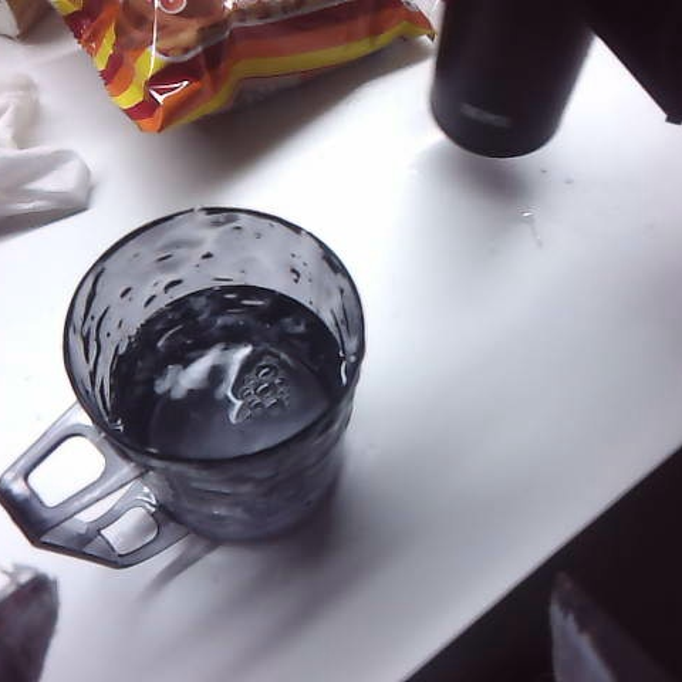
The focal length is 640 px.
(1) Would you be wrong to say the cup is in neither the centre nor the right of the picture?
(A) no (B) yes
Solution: (A)
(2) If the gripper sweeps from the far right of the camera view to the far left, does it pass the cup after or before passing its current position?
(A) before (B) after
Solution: (B)
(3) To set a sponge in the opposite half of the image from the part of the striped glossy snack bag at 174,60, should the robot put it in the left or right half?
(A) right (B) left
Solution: (A)
